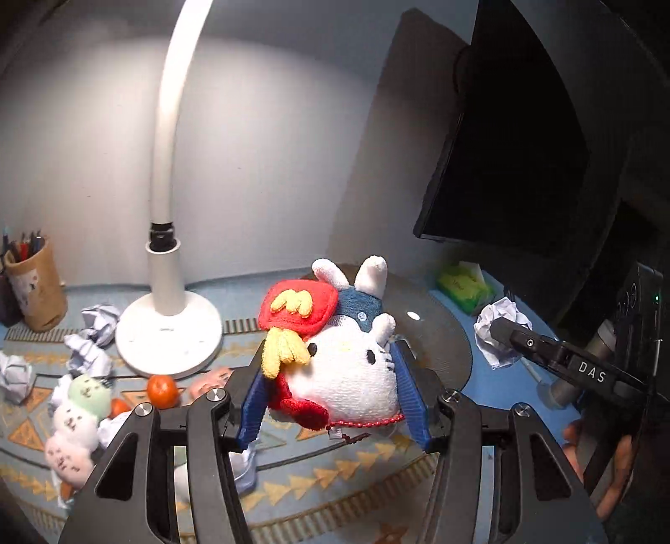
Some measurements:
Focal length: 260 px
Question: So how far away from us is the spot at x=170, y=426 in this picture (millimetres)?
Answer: 62 mm

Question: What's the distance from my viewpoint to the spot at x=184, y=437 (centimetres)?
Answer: 6.2 cm

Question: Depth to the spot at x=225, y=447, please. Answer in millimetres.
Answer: 62 mm

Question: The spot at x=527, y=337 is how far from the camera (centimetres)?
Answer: 14.0 cm

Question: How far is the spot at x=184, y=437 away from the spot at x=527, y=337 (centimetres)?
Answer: 20.3 cm

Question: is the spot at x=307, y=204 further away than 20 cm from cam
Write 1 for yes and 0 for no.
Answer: 1

